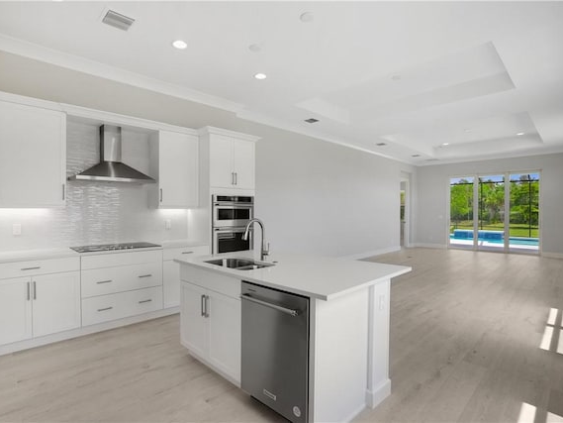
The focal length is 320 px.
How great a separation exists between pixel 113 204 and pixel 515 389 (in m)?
4.21

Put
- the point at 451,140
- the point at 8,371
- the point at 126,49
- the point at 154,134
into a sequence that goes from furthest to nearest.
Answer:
the point at 451,140 > the point at 154,134 > the point at 126,49 > the point at 8,371

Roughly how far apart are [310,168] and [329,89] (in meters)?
2.37

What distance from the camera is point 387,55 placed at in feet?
11.3

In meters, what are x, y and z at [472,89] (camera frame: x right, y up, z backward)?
(2.68, 1.71, -4.56)

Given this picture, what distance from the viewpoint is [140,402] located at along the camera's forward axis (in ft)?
6.96

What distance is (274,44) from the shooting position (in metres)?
3.17

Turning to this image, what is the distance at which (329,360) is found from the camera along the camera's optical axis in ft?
5.89

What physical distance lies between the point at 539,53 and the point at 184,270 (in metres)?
4.10

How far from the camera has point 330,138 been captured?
7.12m

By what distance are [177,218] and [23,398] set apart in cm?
255

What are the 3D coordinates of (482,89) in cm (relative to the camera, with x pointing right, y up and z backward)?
(276, 168, -448)

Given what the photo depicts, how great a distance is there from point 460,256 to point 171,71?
8381 millimetres

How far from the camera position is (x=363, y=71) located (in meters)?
3.84

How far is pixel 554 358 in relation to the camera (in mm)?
2844

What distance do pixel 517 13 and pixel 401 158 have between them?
294 inches

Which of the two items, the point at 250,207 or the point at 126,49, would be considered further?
the point at 250,207

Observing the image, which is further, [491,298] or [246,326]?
[491,298]

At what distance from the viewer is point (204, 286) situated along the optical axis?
2453mm

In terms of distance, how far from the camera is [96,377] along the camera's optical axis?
2.42 m

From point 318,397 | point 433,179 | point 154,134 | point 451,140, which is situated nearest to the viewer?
point 318,397

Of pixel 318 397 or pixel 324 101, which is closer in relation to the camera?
pixel 318 397

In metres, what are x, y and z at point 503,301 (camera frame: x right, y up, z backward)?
(3.07, -1.25, -4.51)
